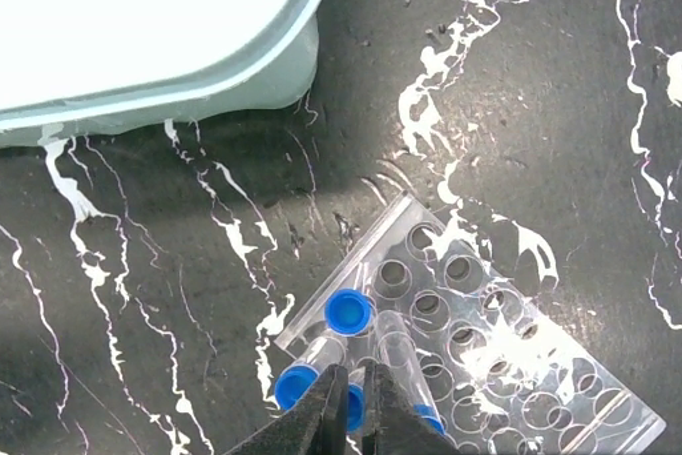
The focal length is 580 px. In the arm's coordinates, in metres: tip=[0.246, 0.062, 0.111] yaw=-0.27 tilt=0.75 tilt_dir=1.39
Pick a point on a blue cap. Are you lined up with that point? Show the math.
Blue cap: at (347, 310)
Where the gripper would land if it went straight down: (377, 324)
Offset right in the picture: about -0.002 m
Offset up in the picture: about 0.015 m
Picture right, in the arm's axes = (cos(yaw), sin(yaw)) = (cos(-0.27), sin(-0.27)) = (0.964, -0.267)
Picture up, in the arm's axes = (-sin(yaw), cos(yaw)) = (0.267, 0.964)
Move = offset right * picture right + offset up * picture up = -0.002 * (0.964, -0.267) + 0.015 * (0.267, 0.964) = (0.002, 0.015) m
Target = tip + move = (0.246, 0.062) + (0.002, 0.015) = (0.248, 0.077) m
Distance to move = sqrt(0.002^2 + 0.015^2) = 0.015 m
Lined up (within 0.02 m)? 0.015 < 0.02, so yes
